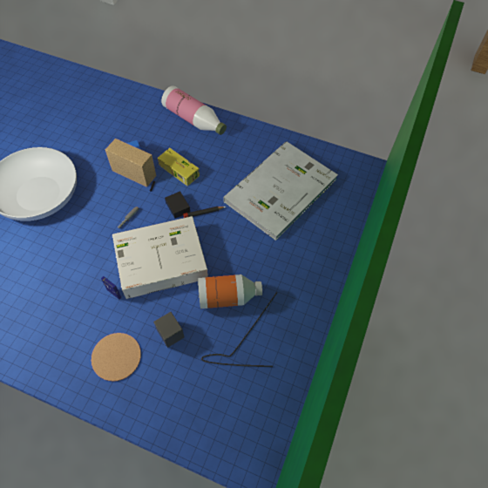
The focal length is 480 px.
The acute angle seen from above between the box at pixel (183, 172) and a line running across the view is 40 degrees.
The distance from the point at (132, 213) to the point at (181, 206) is 0.117 meters.
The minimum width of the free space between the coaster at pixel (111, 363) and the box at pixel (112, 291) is 0.077 meters.
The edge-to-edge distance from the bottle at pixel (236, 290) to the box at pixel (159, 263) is 0.013 meters.
